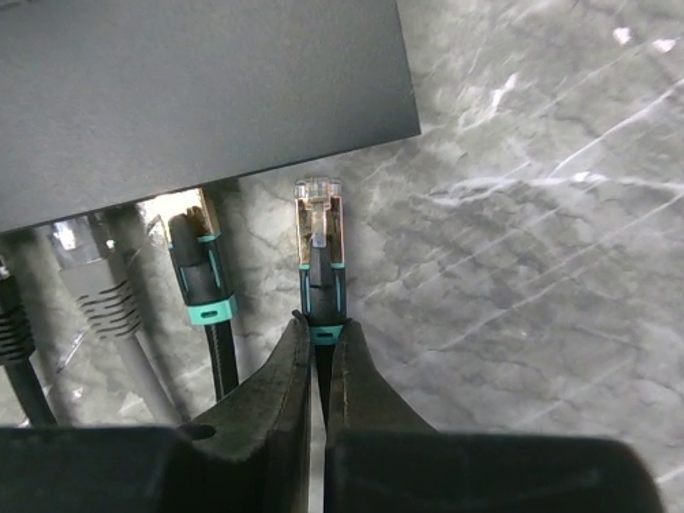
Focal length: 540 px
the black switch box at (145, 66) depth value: 111 millimetres
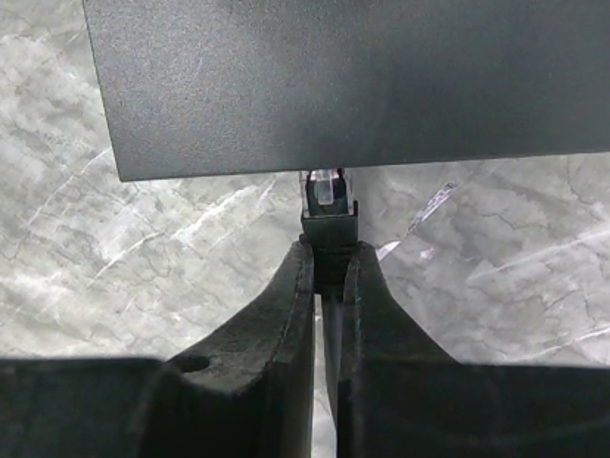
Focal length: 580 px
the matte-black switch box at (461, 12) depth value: 105 millimetres
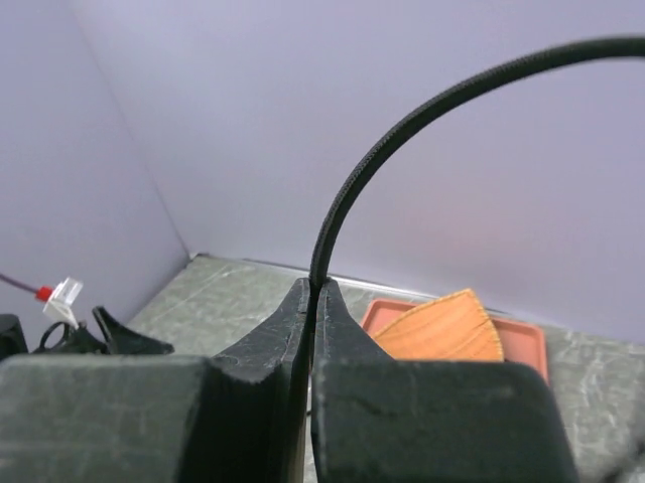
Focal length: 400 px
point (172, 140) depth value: 914 millimetres
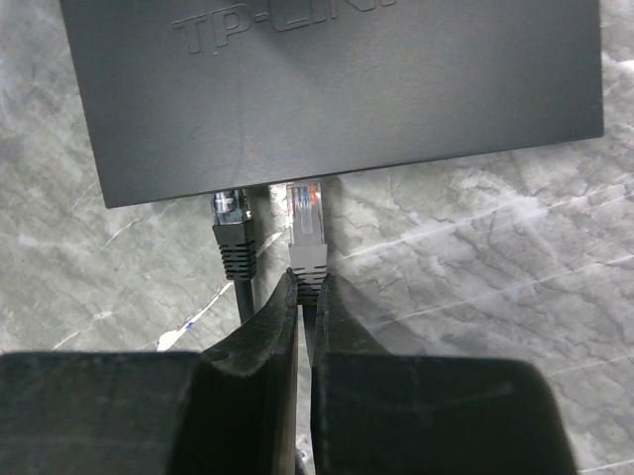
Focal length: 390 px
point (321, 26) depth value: 112 millimetres
